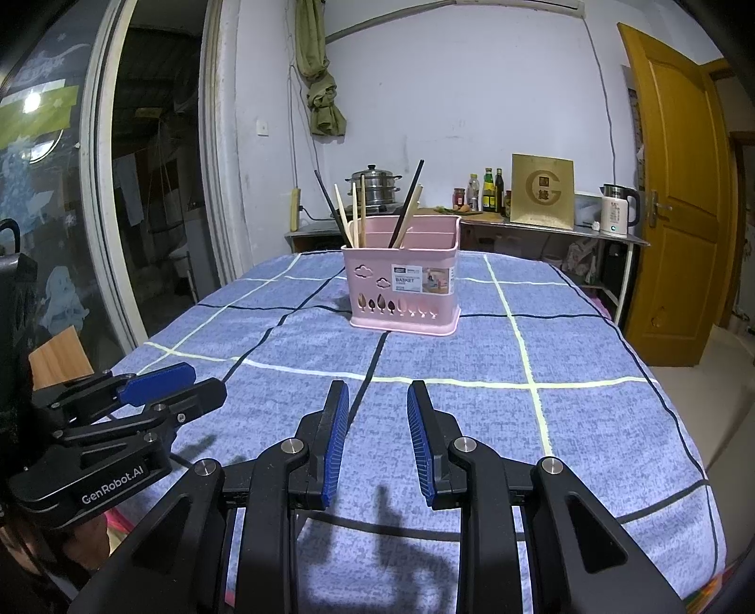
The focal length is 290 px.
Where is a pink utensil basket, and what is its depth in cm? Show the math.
Pixel: (402, 291)
Edges: (347, 276), (455, 275)
Apparent span = sqrt((455 - 347)^2 + (276 - 275)^2) = 108 px
Real span: about 13.9 cm
Depth = focal length * real span / apparent span = 290 * 13.9 / 108 = 37.3 cm
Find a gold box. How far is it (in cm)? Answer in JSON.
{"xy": [541, 182], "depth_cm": 98.2}
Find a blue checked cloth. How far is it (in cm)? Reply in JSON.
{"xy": [538, 382], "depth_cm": 25.5}
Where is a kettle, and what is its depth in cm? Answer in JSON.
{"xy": [614, 216], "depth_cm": 89.9}
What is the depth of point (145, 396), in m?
0.137
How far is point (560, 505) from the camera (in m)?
0.048
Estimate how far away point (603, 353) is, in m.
0.270
